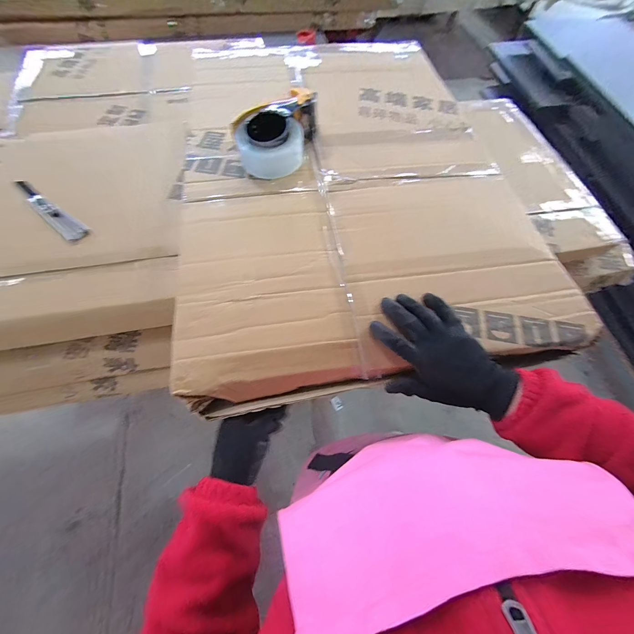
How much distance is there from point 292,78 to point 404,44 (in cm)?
34.1

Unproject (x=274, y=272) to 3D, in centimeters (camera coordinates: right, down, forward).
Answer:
(-6.1, -6.5, 38.9)

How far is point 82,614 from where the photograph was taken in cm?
105.1

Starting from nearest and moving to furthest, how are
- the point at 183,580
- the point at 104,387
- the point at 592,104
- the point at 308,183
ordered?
1. the point at 183,580
2. the point at 308,183
3. the point at 104,387
4. the point at 592,104

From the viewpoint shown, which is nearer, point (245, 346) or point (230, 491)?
point (230, 491)

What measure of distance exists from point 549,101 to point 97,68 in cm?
190.8

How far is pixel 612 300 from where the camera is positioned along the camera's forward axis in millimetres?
1153

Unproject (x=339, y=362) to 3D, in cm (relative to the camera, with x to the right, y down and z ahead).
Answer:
(2.9, 5.9, 35.0)

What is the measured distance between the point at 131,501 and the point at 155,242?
1.242m

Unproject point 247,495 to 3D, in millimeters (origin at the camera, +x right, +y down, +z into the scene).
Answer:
(-74, 191, 287)

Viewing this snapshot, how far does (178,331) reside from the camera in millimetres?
338

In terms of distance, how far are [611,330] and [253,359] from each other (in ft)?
5.337

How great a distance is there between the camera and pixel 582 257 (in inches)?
22.91

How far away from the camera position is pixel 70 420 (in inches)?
49.98

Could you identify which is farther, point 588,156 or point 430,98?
point 588,156

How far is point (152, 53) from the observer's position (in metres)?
1.019

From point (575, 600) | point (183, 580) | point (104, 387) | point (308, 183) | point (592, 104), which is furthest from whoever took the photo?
point (592, 104)

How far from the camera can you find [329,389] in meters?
0.357

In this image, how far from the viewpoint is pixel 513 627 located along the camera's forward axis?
0.125 m

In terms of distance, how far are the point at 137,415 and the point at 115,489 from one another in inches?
11.65

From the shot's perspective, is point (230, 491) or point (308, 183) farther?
point (308, 183)

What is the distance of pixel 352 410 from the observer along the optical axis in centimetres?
124.9

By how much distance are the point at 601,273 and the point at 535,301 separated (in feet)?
1.225
